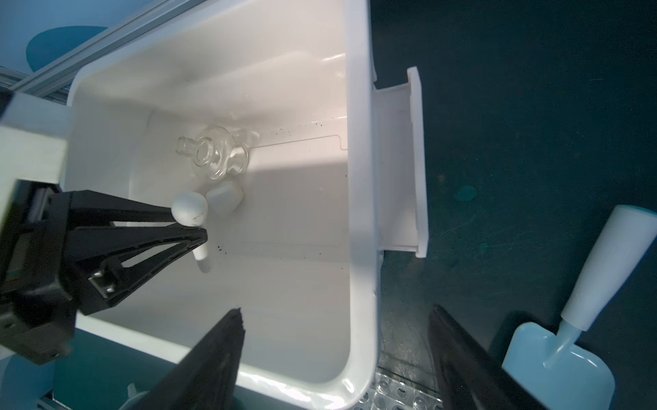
end effector to the white bin at pixel x=358, y=178 axial:
4 cm
end effector to the light blue scoop at pixel x=568, y=337 axial:
6 cm
end effector to the white pestle at pixel x=189, y=209 axial:
9 cm
end effector to the small white cup at pixel x=224, y=199 axial:
23 cm
the light blue scoop at pixel x=568, y=337 vertical displacement from gripper boresight, wrist camera:
11 cm down
tool-frame up/down offset to the white bin at pixel x=358, y=178:
4 cm up
the white pestle at pixel x=189, y=209 horizontal offset from tool tip:
11 cm to the left
